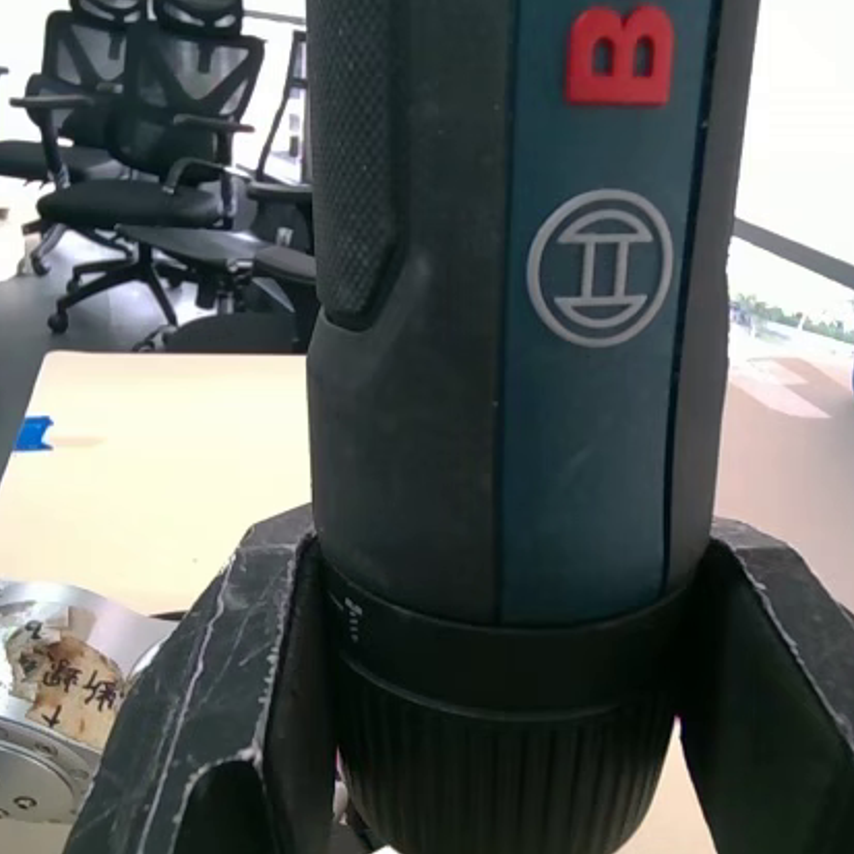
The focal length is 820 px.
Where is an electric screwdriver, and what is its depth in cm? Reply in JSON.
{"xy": [532, 104], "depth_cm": 5.7}
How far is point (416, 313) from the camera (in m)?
0.062
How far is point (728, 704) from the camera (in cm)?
7.3
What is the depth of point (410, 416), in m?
0.064
